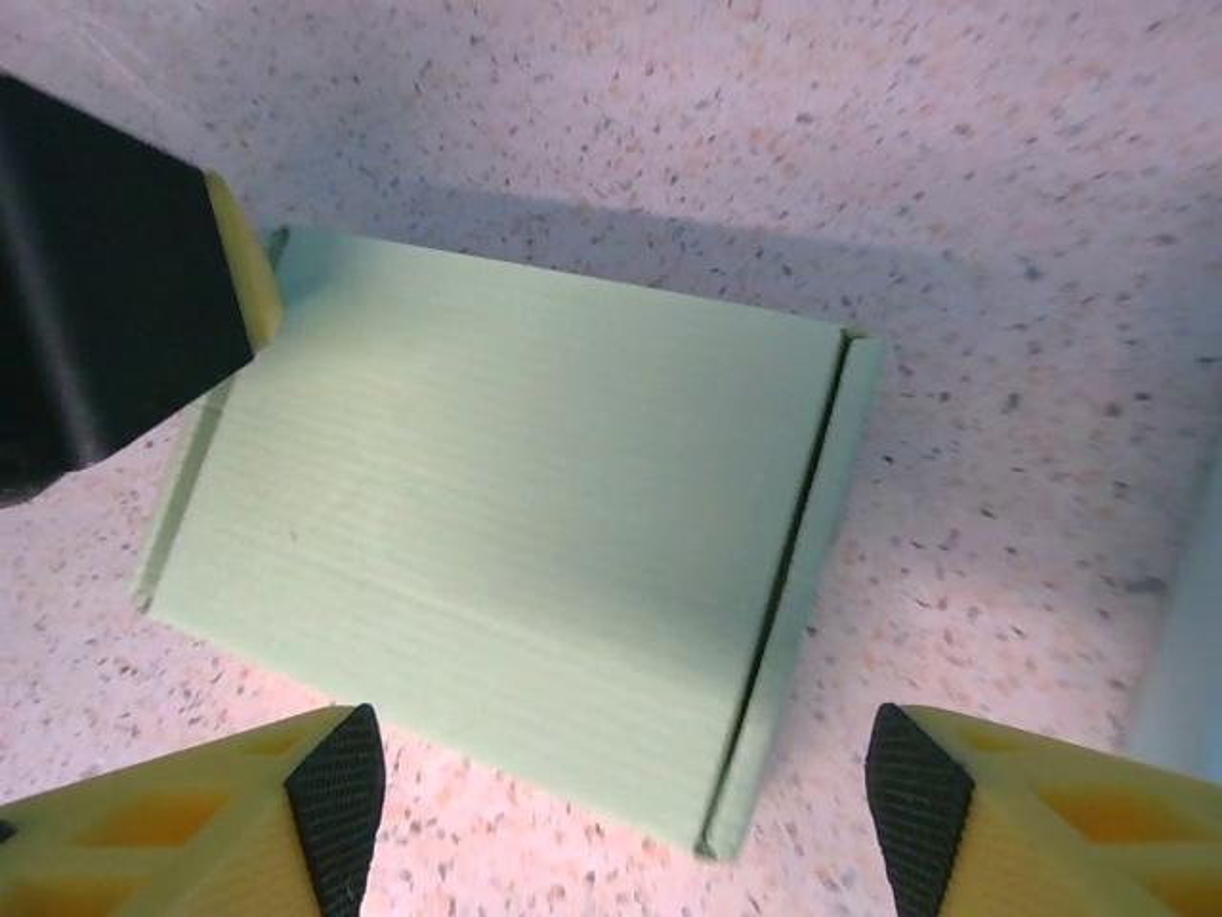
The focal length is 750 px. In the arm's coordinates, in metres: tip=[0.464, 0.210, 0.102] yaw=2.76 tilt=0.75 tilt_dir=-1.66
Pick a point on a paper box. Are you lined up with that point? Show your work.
Paper box: pixel (516, 535)
Where the gripper would land, going straight down: (692, 715)
Error right in the picture ≈ -0.036 m
Error up in the picture ≈ 0.035 m
Picture right, in the arm's axes = (cos(yaw), sin(yaw)) = (cos(2.76), sin(2.76)) = (-0.928, 0.372)
Picture up, in the arm's axes = (-sin(yaw), cos(yaw)) = (-0.372, -0.928)
Move = error right × picture right + error up × picture up = -0.036 × (-0.928, 0.372) + 0.035 × (-0.372, -0.928) = (0.020, -0.046) m
New position = tip + move = (0.464, 0.210) + (0.020, -0.046) = (0.484, 0.164) m
Distance to move = √(0.020² + (-0.046)²) = 0.050 m
Lined up (within 0.02 m)? 0.050 ≥ 0.02, so no
